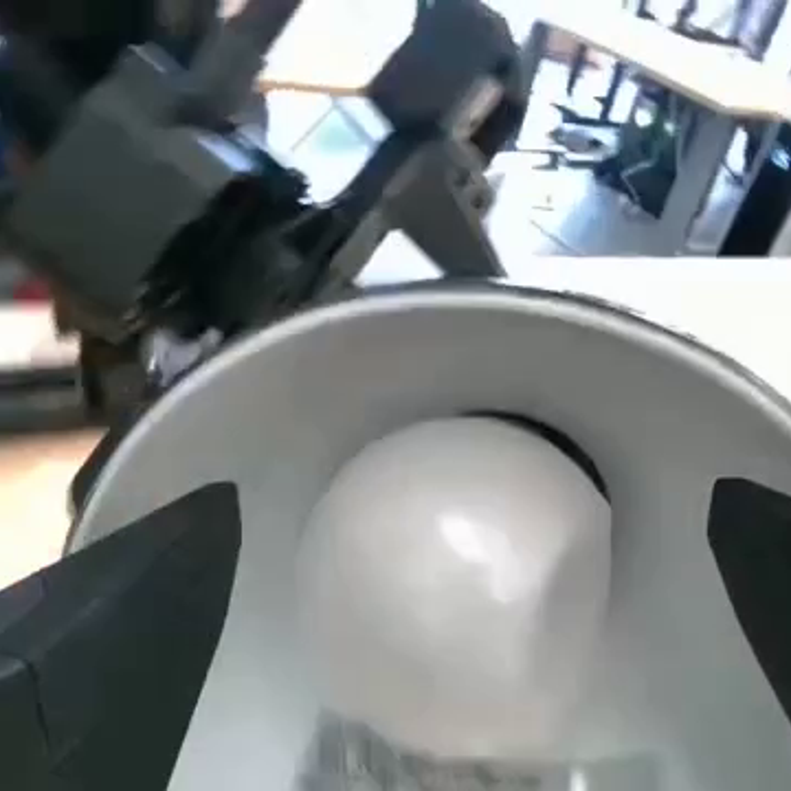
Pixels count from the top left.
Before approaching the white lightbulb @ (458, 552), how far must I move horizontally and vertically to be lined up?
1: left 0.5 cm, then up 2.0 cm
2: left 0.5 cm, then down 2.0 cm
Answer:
2: left 0.5 cm, then down 2.0 cm
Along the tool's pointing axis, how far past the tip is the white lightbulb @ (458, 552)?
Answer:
2.2 cm
